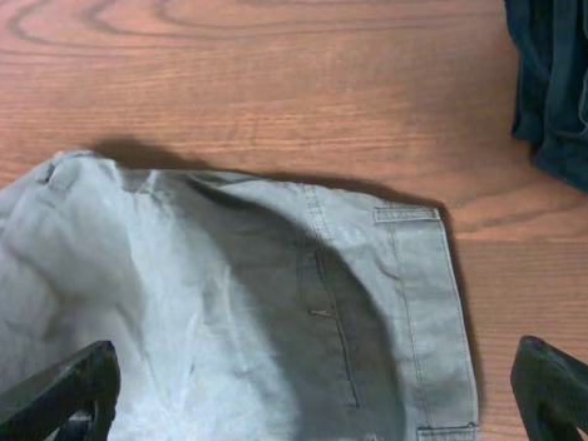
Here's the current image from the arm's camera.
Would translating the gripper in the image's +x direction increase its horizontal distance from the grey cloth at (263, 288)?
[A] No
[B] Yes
[B]
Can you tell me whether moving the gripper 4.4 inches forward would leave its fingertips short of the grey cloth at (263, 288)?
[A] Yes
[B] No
[A]
